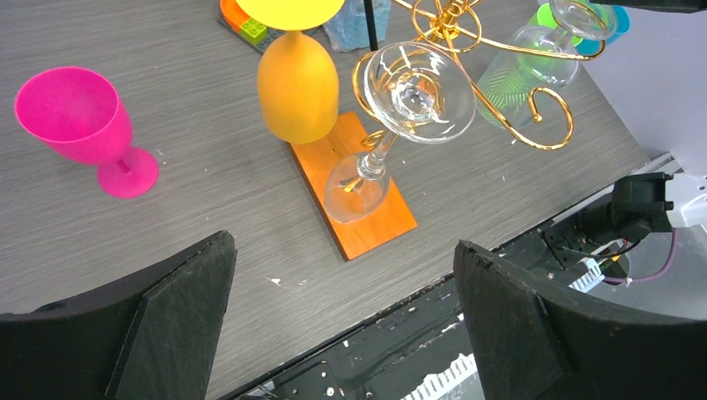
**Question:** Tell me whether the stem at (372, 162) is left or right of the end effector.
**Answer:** Easy: right.

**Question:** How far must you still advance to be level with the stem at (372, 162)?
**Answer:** Approximately 128 mm.

